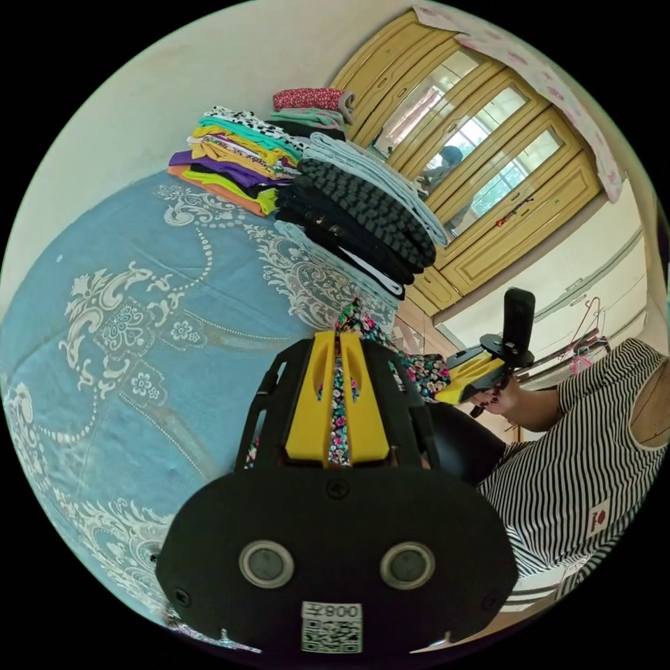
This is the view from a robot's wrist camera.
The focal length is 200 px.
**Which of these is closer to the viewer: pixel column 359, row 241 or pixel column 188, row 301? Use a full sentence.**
Of pixel column 188, row 301 and pixel column 359, row 241, the one nearer the lens is pixel column 188, row 301.

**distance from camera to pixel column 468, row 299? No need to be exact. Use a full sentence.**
The range from the camera to pixel column 468, row 299 is 65 in.

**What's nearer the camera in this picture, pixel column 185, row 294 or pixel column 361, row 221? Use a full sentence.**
In the comparison between pixel column 185, row 294 and pixel column 361, row 221, the closer to the camera is pixel column 185, row 294.

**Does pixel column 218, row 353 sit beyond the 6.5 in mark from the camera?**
Yes

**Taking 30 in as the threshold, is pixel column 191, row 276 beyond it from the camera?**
No

